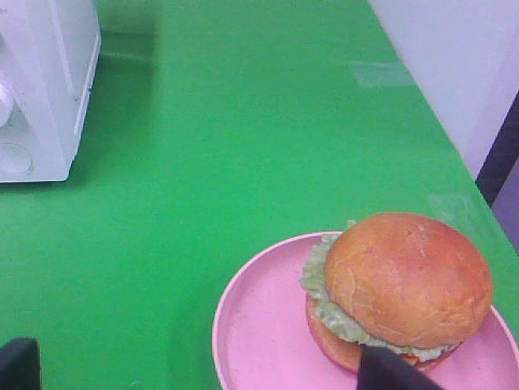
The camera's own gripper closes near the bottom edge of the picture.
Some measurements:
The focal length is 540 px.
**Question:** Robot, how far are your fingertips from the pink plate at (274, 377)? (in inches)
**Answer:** about 10.5 inches

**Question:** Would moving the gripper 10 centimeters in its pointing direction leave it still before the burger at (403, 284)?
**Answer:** yes

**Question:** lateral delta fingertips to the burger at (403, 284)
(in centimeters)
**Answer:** right: 12.2 centimeters

